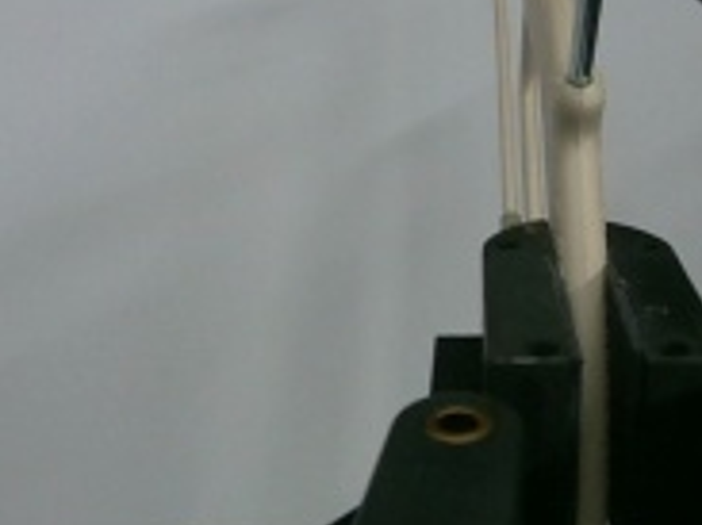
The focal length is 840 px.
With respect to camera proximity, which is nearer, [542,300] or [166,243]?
[542,300]

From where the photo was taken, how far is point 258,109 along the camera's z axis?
1.077 ft

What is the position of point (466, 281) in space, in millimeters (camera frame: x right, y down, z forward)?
(42, 7, 301)

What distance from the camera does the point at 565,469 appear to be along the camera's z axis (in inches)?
3.02

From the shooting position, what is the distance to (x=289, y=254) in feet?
0.956

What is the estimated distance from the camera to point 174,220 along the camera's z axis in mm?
289

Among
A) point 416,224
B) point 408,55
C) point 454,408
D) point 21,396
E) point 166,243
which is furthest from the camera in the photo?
point 408,55

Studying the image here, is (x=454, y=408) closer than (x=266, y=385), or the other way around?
(x=454, y=408)

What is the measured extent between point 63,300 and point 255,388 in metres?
0.062

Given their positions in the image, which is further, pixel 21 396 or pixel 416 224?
pixel 416 224

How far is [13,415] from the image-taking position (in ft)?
0.792

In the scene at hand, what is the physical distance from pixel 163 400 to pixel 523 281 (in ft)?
0.590

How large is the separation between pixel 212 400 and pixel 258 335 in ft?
0.086

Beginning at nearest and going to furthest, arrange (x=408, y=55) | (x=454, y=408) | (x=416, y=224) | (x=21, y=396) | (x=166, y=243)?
(x=454, y=408), (x=21, y=396), (x=166, y=243), (x=416, y=224), (x=408, y=55)

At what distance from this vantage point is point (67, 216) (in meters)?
0.281

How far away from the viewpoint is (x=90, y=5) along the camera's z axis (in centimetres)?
33.8

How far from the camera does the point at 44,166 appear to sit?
0.290 metres

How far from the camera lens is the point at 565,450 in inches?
3.00

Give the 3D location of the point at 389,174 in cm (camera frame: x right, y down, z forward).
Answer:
(1.6, -3.4, 32.4)

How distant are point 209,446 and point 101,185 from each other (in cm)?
9.8

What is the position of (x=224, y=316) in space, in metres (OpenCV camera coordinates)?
(-0.038, 0.017, 0.272)

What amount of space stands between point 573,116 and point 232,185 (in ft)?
0.713

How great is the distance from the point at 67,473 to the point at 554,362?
0.190 meters
